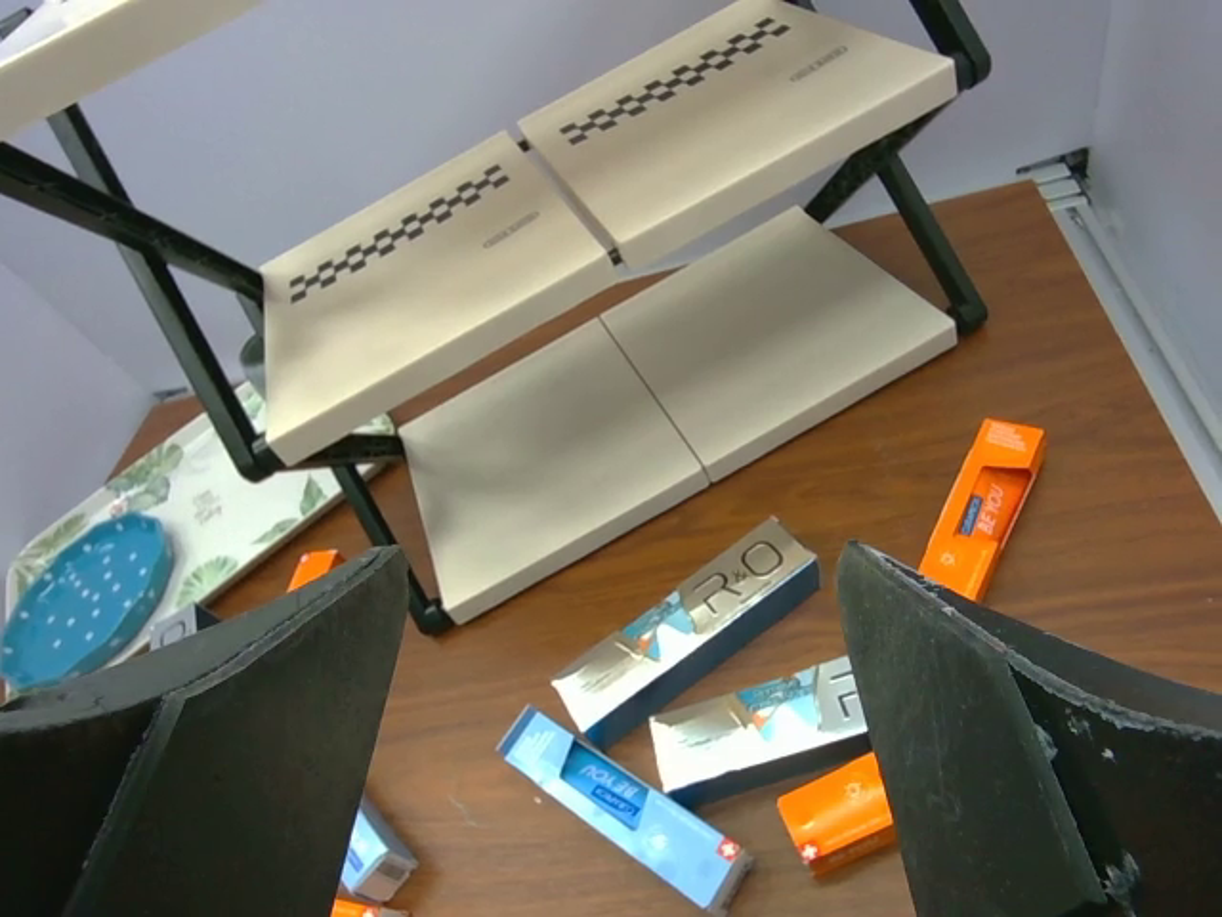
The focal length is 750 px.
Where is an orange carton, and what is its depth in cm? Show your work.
Location: (1003, 463)
Opposite edges: (951, 490), (1014, 518)
Apparent size = √((1014 − 951)² + (518 − 490)²) = 69 px
True size ≈ 4.4 cm
Depth = focal length × true size ÷ apparent size = 750 × 4.4 ÷ 69 = 47.8 cm
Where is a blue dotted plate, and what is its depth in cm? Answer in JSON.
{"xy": [100, 591], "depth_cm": 76.4}
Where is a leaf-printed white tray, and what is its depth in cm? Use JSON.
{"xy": [226, 520], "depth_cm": 78.3}
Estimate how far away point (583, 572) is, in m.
0.592
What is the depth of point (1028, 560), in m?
0.477
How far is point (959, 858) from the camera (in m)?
0.096
